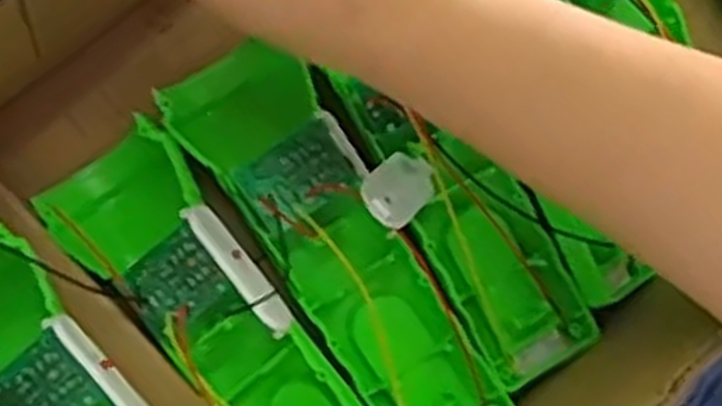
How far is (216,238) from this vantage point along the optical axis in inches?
13.53

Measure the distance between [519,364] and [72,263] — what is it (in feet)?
0.517

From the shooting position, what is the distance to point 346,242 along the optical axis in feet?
1.213

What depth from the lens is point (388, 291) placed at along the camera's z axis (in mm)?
372

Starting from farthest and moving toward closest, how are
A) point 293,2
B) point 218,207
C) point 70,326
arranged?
point 218,207 → point 70,326 → point 293,2

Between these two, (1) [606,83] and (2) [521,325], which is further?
(2) [521,325]

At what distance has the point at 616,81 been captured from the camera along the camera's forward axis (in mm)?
278

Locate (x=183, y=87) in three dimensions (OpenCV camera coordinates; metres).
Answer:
(-0.060, -0.039, 0.366)

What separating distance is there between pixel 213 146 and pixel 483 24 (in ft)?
0.412

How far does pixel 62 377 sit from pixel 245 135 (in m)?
0.101

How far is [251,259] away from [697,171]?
152 millimetres

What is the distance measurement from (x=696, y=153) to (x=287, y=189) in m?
0.138

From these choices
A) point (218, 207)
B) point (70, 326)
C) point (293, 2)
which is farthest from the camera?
point (218, 207)

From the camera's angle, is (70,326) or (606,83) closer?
(606,83)

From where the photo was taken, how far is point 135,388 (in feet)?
1.103

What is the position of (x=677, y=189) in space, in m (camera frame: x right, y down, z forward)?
(0.088, -0.004, 0.288)

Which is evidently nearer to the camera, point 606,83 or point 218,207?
point 606,83

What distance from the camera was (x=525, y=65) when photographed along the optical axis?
0.922ft

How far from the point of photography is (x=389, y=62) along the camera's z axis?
284 millimetres

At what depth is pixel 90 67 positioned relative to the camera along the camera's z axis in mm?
375

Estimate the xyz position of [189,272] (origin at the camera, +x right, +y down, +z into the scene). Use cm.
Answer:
(-5.4, 2.2, 34.6)

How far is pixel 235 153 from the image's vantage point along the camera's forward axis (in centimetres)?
37.1

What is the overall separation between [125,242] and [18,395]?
63 millimetres
